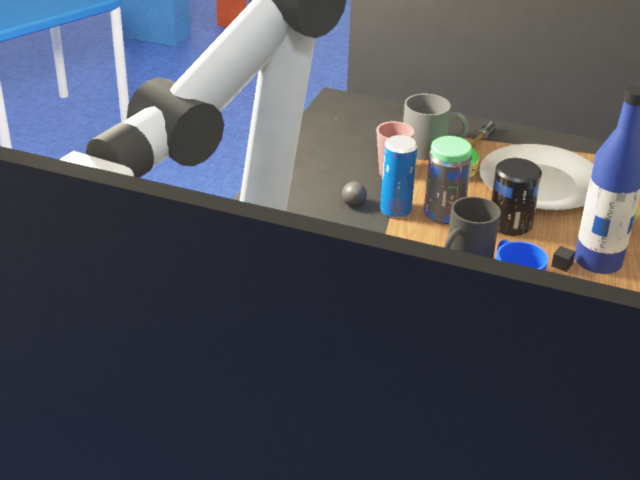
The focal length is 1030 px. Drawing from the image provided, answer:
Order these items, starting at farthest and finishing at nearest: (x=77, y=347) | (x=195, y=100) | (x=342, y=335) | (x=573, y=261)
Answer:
(x=573, y=261) > (x=195, y=100) > (x=77, y=347) > (x=342, y=335)

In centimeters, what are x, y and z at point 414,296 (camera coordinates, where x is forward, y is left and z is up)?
(82.6, -7.6, -4.5)

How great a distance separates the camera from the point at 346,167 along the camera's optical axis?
1.86m

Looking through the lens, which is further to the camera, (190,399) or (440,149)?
(440,149)

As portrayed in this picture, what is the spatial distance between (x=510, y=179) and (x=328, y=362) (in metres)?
0.82

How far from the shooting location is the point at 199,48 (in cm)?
366.0

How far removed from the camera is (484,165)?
1843 millimetres

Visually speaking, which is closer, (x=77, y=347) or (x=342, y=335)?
(x=342, y=335)

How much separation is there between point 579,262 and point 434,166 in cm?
27.5

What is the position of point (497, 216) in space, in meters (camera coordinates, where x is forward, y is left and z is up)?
(1.551, -0.267, 0.035)

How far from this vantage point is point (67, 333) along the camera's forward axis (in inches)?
39.49

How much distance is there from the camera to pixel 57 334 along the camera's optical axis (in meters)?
1.01

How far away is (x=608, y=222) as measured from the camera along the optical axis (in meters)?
1.56

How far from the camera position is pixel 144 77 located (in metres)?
3.47

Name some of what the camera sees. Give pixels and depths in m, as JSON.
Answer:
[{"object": "mug", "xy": [473, 232], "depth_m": 1.544}, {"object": "jar", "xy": [446, 176], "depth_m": 1.661}]

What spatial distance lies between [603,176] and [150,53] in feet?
7.83

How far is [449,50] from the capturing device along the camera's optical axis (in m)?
2.18

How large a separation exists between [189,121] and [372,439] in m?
0.46
